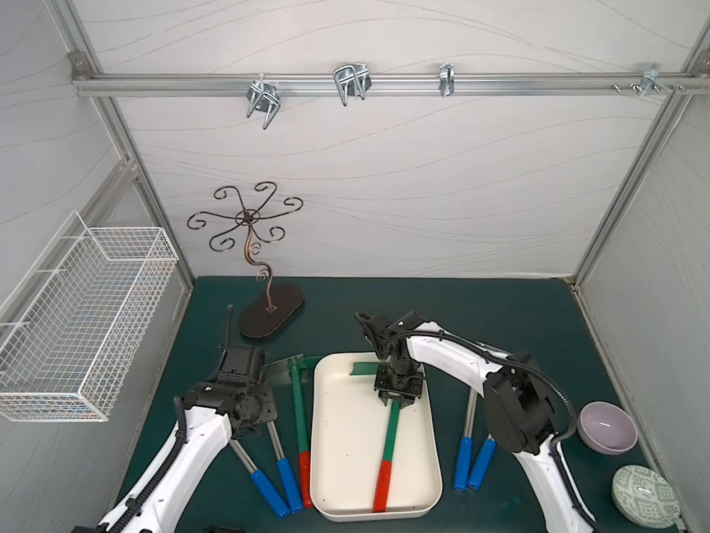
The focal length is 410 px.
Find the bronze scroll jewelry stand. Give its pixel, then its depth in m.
(266, 312), 1.141 m
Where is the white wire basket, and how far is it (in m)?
(64, 344), 0.699 m
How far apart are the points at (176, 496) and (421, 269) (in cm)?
92.6
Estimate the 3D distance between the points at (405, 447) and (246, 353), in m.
0.436
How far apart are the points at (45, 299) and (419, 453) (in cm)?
75.5
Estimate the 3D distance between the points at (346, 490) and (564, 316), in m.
0.777
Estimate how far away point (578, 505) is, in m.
0.634
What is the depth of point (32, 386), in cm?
64.2
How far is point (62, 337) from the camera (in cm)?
70.5
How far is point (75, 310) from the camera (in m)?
0.740
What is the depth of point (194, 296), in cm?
120.0
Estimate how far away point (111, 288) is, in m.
0.782
